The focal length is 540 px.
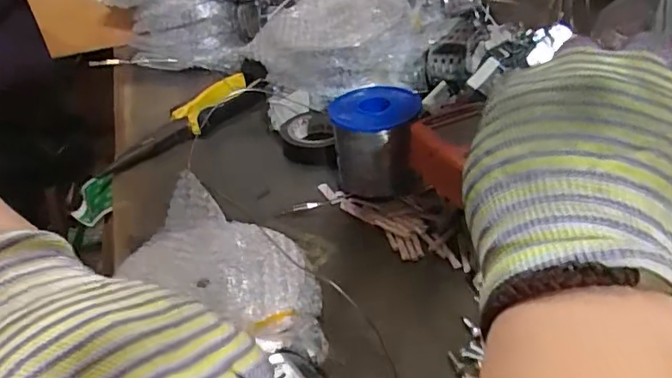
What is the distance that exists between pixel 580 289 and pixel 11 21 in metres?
1.088

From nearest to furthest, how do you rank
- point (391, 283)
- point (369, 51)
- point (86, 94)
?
1. point (391, 283)
2. point (369, 51)
3. point (86, 94)

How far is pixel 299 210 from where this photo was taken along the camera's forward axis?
393 millimetres

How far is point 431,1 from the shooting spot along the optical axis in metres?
0.495

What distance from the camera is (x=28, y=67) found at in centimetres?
102.5

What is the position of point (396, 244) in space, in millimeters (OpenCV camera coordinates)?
(40, 37, 359)

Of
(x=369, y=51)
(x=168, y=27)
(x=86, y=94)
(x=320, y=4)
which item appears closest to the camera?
(x=369, y=51)

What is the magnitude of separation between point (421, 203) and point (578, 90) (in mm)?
194

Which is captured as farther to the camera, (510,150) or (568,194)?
(510,150)

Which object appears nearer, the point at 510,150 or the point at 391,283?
the point at 510,150

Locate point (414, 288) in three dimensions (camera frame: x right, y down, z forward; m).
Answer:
(0.048, 0.060, 0.330)

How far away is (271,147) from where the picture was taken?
1.555 ft

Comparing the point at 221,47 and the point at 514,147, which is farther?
the point at 221,47

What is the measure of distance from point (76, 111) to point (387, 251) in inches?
36.09

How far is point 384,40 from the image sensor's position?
0.443 meters

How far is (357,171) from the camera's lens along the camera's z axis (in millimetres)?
405

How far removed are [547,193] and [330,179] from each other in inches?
10.04

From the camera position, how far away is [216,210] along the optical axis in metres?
0.337

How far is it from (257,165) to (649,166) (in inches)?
12.67

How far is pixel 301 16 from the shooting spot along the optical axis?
51.3cm

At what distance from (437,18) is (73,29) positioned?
0.451 metres

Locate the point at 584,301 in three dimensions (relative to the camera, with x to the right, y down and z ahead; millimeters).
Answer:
(69, 31, 150)

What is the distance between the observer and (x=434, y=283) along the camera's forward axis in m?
0.328
